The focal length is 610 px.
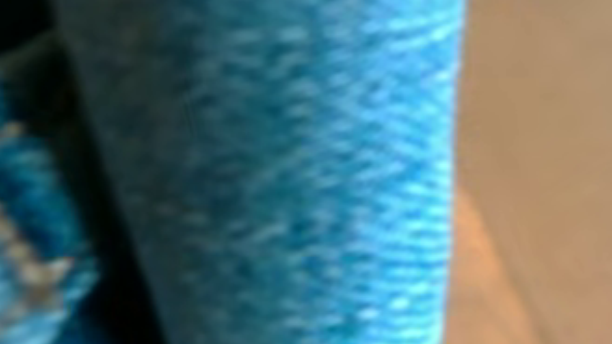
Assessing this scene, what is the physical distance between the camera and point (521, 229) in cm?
48.4

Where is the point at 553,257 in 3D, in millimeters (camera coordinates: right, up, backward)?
(196, -67, -487)

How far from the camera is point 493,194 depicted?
47.5cm

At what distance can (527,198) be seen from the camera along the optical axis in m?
0.461

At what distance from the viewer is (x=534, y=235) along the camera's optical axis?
482mm

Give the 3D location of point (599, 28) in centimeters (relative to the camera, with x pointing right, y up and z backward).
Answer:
(17.5, 8.5, -35.3)

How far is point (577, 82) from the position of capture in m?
0.382

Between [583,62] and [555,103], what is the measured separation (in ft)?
0.119

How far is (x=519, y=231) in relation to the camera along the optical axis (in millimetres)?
487

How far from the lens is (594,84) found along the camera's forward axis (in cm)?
37.7

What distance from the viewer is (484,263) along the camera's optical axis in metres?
0.486

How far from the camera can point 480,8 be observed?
380 millimetres

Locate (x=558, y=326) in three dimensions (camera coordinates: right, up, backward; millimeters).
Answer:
(218, -133, -534)
